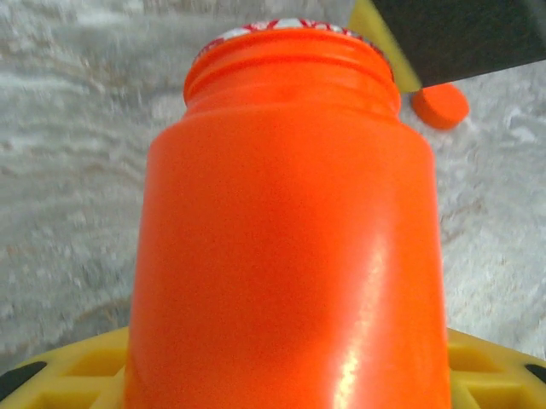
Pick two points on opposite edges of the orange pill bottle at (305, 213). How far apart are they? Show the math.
Actual span: about 5.5 cm
Edges: (142, 213), (437, 213)
Apparent span = 437 - 142 = 295 px
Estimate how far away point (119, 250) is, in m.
0.193
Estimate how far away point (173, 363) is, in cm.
4.9
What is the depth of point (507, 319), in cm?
24.2
